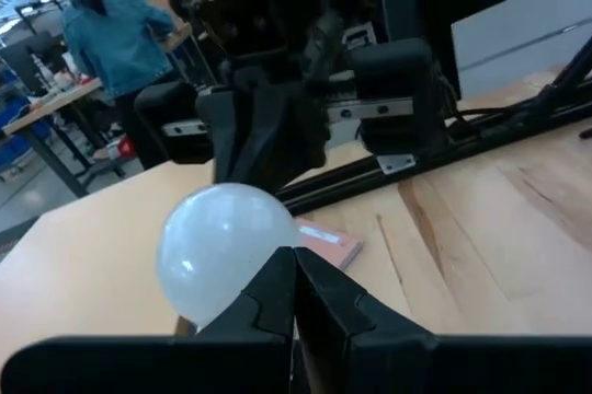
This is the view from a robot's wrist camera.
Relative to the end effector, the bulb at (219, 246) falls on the left.
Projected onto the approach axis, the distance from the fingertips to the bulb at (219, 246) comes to 0.8 centimetres.
